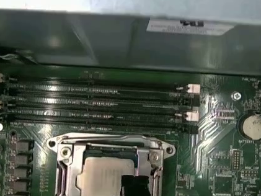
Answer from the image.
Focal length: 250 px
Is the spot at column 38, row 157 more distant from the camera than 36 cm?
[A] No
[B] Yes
A
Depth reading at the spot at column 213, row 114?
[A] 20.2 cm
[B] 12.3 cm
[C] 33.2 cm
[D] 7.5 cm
A
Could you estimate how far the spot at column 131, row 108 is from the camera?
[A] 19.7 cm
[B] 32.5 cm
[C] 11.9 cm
A
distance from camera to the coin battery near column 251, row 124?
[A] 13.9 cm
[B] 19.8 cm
B
